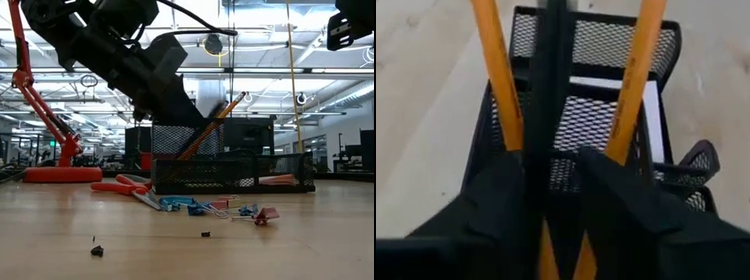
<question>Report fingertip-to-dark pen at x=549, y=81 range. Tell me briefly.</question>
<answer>0.024 m from the fingertips.</answer>
